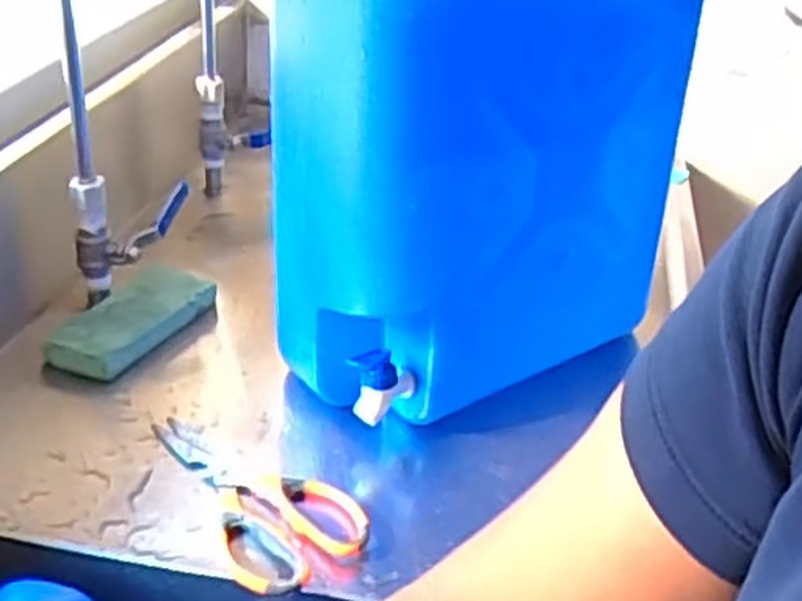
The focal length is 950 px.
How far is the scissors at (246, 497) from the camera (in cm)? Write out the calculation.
Edges: (173, 417), (271, 595)
True span across the line of sight ≈ 14.3 cm
Span in the image = √((271 − 173)² + (595 − 417)²) = 203 px
Depth = focal length × true span ÷ span in the image = 950 × 14.3 ÷ 203 = 66.9 cm
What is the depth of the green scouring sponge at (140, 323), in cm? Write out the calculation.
Edges: (60, 370), (192, 273)
True span across the line of sight ≈ 14.2 cm
Span in the image = √((192 − 60)² + (370 − 273)²) = 164 px
Depth = focal length × true span ÷ span in the image = 950 × 14.2 ÷ 164 = 82.3 cm
